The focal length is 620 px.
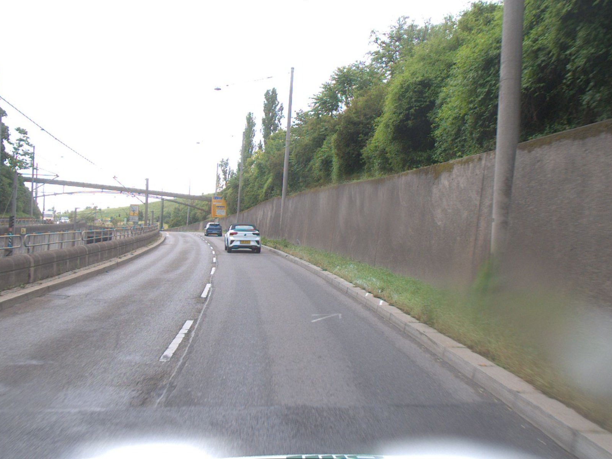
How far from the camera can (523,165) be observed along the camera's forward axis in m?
9.31

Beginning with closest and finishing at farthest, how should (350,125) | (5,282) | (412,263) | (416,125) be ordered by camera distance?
1. (5,282)
2. (412,263)
3. (416,125)
4. (350,125)

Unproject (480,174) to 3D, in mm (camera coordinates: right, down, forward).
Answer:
(3143, -945, 11125)

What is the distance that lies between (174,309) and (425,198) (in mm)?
6372

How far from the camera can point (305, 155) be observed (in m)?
41.2

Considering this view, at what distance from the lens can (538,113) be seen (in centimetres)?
1261

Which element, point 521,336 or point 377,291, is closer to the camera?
point 521,336

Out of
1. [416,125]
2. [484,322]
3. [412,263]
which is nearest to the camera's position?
[484,322]

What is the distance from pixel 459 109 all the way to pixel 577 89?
4240 millimetres

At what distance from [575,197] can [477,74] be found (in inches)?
237

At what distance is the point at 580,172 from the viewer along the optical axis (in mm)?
7624

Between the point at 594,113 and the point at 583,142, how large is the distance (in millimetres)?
3716

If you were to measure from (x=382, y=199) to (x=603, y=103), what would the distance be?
29.1ft

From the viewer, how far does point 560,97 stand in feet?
39.1

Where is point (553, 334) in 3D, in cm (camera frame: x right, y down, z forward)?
(273, 111, 683)

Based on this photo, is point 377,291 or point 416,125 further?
point 416,125

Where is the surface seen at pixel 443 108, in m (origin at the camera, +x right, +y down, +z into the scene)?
(3.78, -3.18, 17.04)

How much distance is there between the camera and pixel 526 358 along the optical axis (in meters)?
6.00

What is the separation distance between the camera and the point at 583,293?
285 inches

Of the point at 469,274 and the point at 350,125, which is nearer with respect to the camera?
the point at 469,274

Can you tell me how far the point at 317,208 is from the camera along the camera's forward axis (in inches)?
1213

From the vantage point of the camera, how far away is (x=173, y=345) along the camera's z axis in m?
7.76

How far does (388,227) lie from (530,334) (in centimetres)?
1071
